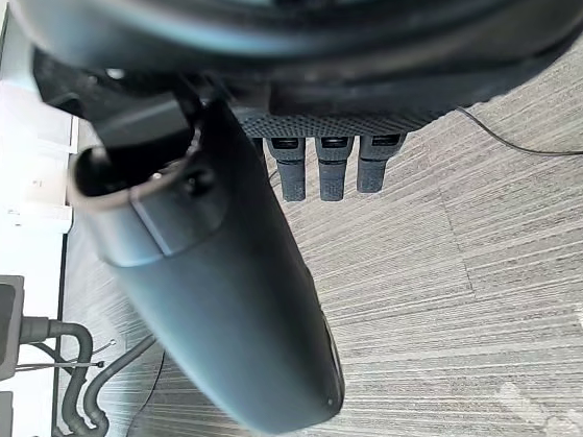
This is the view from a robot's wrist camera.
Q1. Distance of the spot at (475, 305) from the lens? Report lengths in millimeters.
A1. 538 mm, roughly.

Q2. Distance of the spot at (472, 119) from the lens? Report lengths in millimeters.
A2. 569 mm, roughly.

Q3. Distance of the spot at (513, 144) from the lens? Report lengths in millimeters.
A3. 516 mm, roughly.

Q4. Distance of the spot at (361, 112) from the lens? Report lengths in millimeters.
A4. 69 mm, roughly.

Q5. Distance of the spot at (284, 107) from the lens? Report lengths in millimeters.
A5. 65 mm, roughly.

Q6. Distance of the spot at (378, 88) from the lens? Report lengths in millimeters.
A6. 52 mm, roughly.

